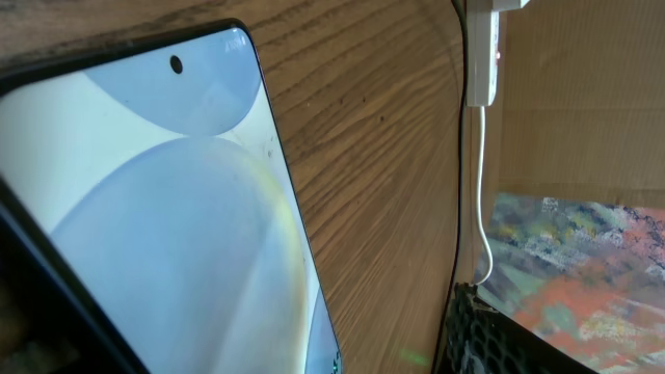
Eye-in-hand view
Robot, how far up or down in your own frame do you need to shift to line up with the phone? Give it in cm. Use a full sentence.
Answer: Looking through the wrist camera, the vertical separation between the gripper's forward line and the phone is 2.9 cm up.
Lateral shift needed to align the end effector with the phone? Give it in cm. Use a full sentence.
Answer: With respect to the gripper tips, the lateral displacement of the phone is 3.8 cm left.
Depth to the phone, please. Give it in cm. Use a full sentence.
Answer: Relative to the camera, the phone sits at a depth of 7.3 cm.
